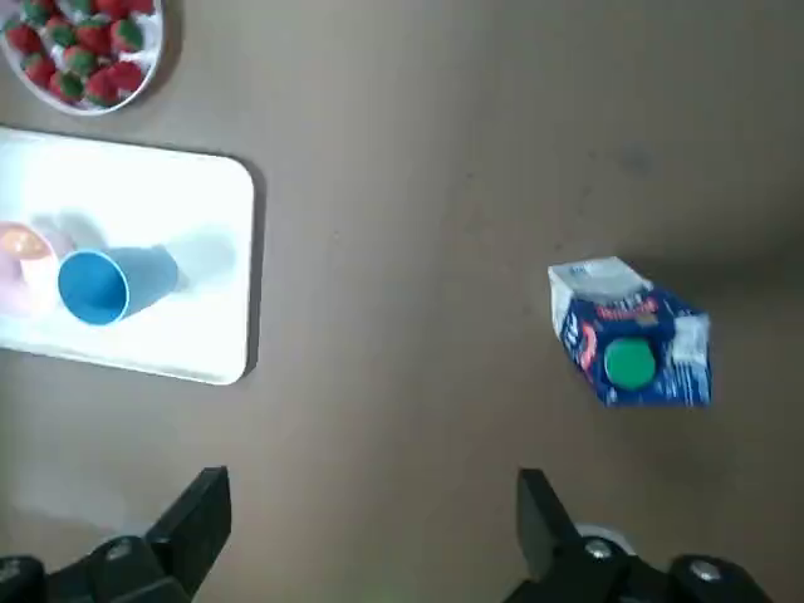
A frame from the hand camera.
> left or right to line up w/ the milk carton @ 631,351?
Right.
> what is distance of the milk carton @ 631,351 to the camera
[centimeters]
33.6 cm.
